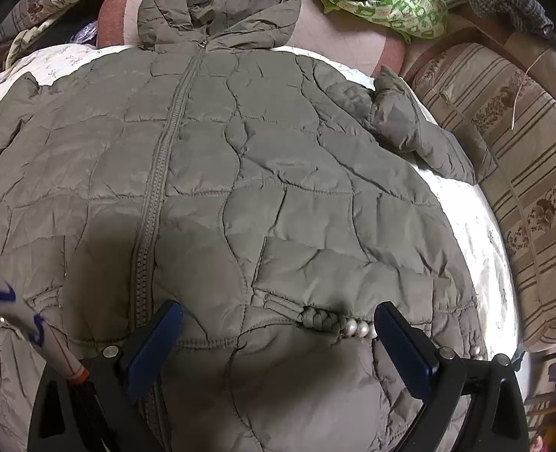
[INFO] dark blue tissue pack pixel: Dark blue tissue pack not found
[INFO] the grey-brown puffy jacket @ (221, 185) distance from the surface at (332, 382): 0.149 m
